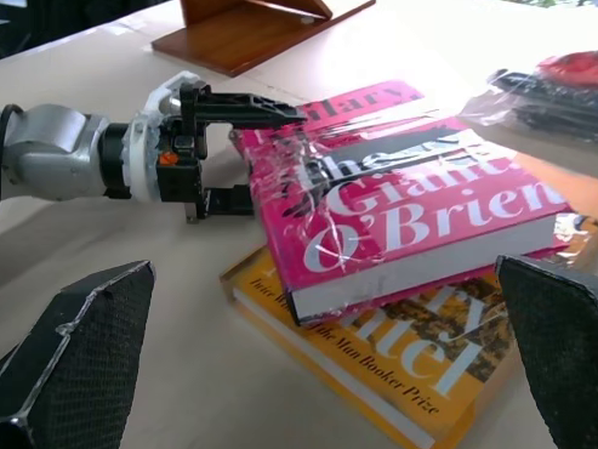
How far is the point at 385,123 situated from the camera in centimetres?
33.6

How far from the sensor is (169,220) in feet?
1.153

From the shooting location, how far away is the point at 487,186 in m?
0.261

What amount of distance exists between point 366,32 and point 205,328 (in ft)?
1.443

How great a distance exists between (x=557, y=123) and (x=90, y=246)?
1.233ft

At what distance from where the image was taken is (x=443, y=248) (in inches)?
9.29

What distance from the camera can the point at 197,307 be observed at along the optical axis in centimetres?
29.0

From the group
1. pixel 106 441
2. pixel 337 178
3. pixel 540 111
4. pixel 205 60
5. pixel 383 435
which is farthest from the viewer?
pixel 205 60

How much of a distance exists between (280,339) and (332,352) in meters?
0.036

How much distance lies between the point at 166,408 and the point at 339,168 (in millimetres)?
169

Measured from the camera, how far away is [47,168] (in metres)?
0.299

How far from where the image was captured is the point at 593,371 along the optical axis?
0.072 meters

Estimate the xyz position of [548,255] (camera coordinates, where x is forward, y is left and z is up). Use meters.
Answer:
(0.257, -0.133, -0.016)

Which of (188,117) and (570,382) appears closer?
(570,382)

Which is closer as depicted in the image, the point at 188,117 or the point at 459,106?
the point at 188,117

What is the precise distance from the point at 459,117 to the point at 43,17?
87.9 centimetres

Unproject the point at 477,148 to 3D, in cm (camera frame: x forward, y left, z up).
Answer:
(29.0, -10.7, 4.6)

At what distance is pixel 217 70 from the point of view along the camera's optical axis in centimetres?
54.2

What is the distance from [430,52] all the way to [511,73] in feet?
0.426

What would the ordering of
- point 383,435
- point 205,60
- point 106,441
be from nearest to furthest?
point 106,441
point 383,435
point 205,60

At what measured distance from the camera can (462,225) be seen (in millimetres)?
242

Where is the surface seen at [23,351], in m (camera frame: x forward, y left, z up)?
(0.063, 0.038, -0.017)

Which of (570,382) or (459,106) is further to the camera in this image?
(459,106)
